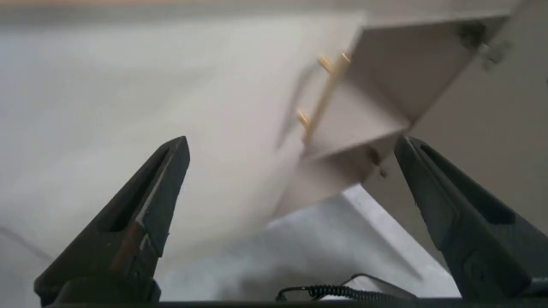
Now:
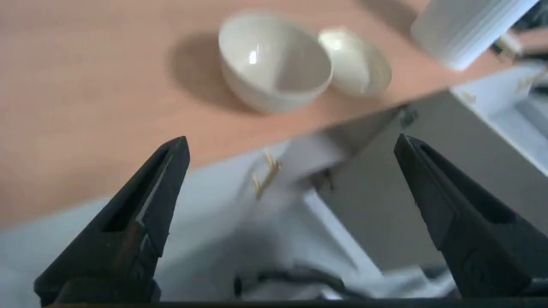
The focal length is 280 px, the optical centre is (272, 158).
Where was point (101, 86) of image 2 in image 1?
out of view
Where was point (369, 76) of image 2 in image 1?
out of view
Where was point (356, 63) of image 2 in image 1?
out of view
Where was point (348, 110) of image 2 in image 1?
out of view
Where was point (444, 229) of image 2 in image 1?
on the gripper
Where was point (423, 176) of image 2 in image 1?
on the gripper
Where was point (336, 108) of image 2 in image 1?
out of view
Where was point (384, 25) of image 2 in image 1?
out of view
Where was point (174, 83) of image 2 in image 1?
out of view
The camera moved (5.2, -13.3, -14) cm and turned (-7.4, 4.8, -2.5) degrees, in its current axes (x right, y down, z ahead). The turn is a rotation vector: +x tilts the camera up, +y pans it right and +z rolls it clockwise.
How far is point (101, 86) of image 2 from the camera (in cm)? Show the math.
In image 1: out of view, so can't triangulate
Depth ≈ 30.3 cm
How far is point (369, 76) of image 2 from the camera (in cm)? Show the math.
In image 1: out of view, so can't triangulate
Depth ≈ 46.9 cm
